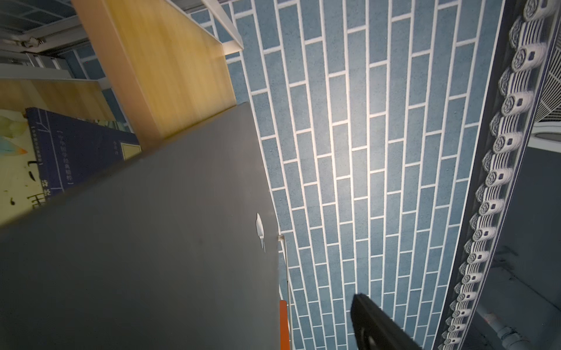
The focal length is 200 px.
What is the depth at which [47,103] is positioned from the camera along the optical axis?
20.2 cm

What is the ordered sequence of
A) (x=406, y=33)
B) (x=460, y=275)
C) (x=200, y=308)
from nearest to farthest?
(x=200, y=308) → (x=406, y=33) → (x=460, y=275)

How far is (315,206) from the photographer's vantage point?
507mm

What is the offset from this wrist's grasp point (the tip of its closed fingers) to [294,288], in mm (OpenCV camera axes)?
(60, 257, 524)

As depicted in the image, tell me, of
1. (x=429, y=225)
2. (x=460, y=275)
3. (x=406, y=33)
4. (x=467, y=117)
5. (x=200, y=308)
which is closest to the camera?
(x=200, y=308)

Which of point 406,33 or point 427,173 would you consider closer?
point 406,33

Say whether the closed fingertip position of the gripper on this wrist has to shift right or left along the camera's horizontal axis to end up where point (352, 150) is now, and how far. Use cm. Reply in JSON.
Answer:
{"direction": "right", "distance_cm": 17.8}

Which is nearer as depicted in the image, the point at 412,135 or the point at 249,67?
the point at 249,67

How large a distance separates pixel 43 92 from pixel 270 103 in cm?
32.3

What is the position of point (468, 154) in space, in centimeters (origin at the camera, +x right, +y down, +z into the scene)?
(44.2, -6.4, 44.7)

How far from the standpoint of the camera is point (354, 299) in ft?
0.295

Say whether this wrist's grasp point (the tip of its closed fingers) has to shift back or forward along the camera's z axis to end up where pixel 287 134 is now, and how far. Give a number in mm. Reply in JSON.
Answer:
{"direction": "forward", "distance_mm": 345}

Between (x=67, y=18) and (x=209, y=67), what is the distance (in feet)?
1.255

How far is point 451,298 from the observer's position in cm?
61.9

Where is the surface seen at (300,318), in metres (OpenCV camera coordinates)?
(0.088, 0.431, 0.672)

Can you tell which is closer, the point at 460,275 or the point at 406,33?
the point at 406,33

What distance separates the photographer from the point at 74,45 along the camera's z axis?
370mm

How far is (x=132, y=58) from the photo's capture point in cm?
8.0

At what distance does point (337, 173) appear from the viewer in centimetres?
47.3

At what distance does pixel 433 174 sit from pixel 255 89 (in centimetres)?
45.6

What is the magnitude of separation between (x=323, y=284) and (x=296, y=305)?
0.397 ft

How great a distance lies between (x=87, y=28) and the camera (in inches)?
2.85

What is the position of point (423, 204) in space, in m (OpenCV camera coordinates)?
(0.378, 0.048, 0.498)

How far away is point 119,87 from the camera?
81 millimetres

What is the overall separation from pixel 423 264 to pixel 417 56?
516mm

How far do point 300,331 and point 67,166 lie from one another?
774 millimetres

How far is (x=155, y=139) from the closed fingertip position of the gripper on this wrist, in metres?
0.088
